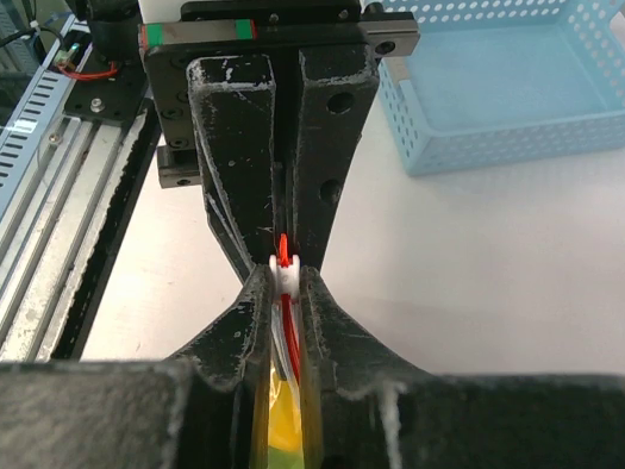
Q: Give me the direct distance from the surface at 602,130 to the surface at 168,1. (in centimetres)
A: 47.1 cm
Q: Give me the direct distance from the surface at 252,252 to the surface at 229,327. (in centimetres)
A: 6.4 cm
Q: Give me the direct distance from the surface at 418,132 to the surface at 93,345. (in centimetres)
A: 33.0 cm
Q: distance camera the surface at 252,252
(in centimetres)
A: 15.6 cm
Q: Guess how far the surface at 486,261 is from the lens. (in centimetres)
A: 44.3 cm
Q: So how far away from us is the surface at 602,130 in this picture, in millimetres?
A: 461 mm
